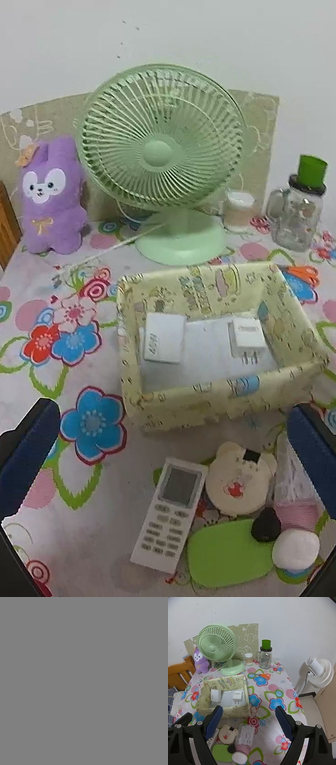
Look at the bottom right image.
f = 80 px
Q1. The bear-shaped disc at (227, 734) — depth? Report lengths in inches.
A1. 9.4 inches or so.

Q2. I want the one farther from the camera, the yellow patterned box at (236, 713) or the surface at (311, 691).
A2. My answer is the surface at (311, 691).

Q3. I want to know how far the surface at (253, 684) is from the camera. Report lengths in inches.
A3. It's roughly 17.0 inches from the lens.

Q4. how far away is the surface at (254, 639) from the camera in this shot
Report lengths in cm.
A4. It's about 51.1 centimeters away.

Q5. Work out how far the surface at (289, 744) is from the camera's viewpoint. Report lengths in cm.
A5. Roughly 20.3 centimeters from the viewpoint.

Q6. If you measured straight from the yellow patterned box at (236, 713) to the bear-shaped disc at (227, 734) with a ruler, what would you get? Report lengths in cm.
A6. The distance is about 10.0 centimeters.

